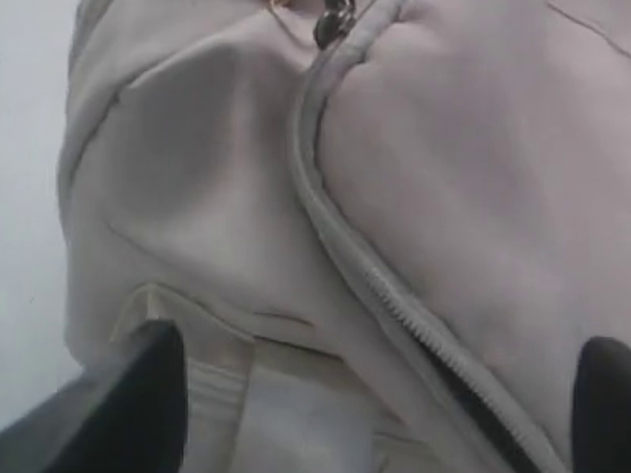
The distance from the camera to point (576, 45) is 32.8 centimetres.
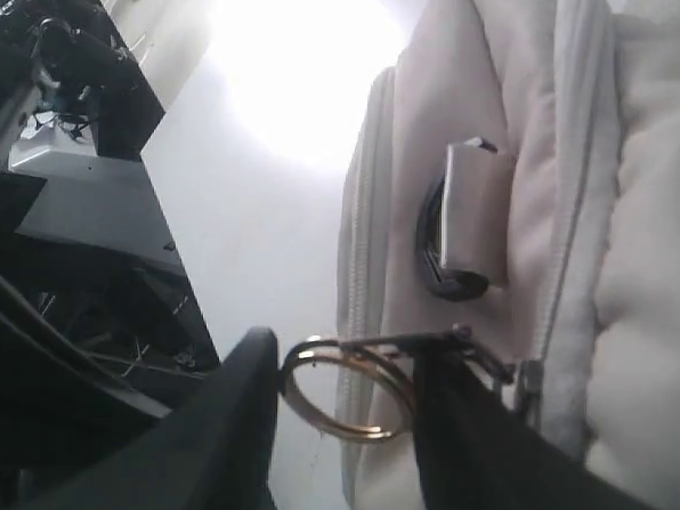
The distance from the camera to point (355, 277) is 17.3 centimetres.
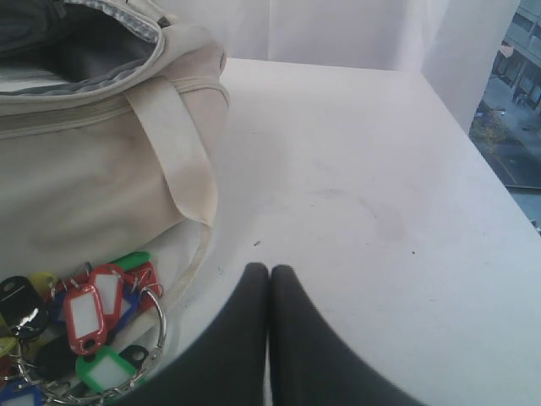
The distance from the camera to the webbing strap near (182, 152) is 31.1 centimetres.
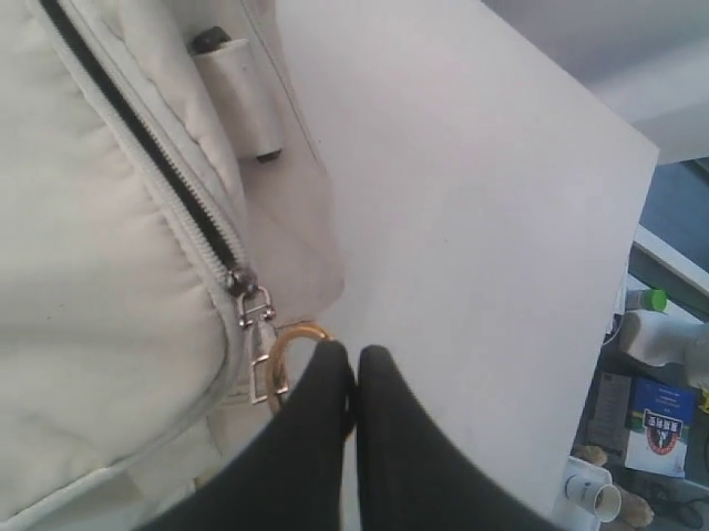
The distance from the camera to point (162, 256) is 19.8 centimetres.
